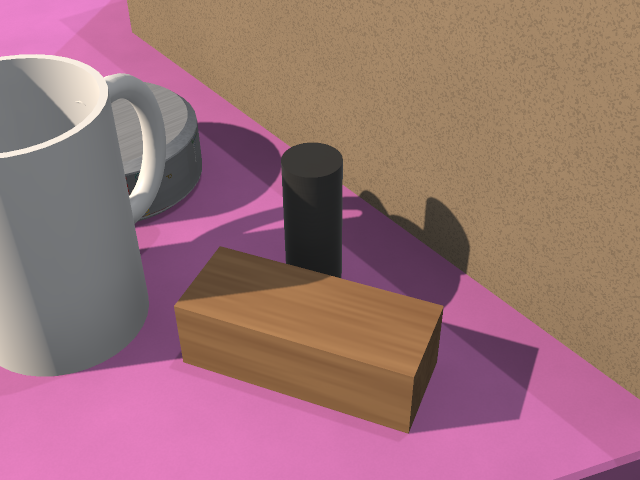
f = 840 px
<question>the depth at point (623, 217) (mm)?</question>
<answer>287 mm.</answer>
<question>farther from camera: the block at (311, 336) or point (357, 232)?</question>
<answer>Point (357, 232).</answer>
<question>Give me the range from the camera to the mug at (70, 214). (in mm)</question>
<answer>288 mm.</answer>
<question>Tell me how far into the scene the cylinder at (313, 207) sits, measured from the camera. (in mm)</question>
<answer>331 mm.</answer>
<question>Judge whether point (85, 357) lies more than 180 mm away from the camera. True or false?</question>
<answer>True.</answer>
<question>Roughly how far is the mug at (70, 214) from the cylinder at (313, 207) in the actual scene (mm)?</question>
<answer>94 mm.</answer>
